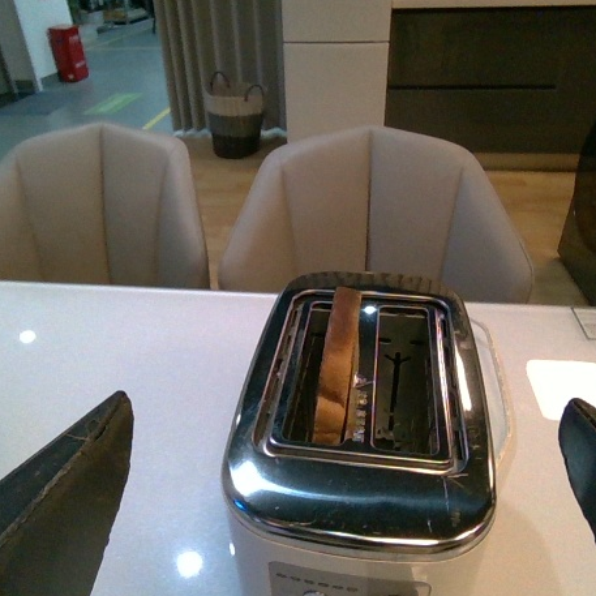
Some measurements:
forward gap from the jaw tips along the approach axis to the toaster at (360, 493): 10.3 centimeters
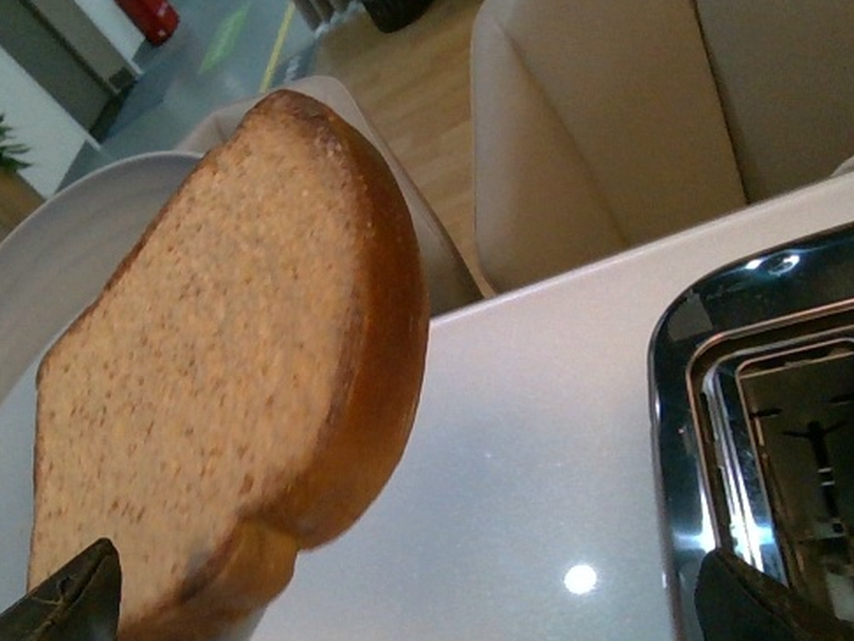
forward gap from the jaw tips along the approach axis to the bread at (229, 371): 4.4 centimeters
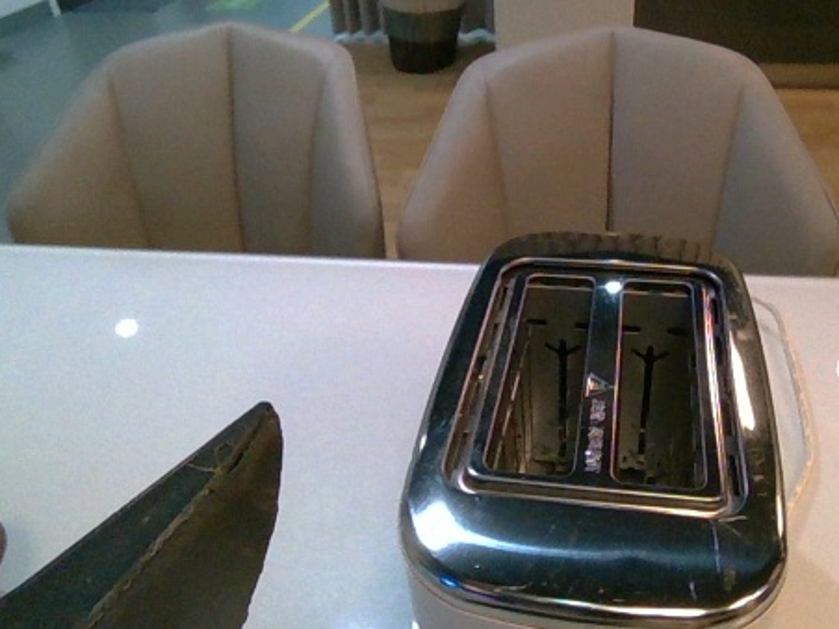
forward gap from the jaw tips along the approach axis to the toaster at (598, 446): 15.5 centimeters
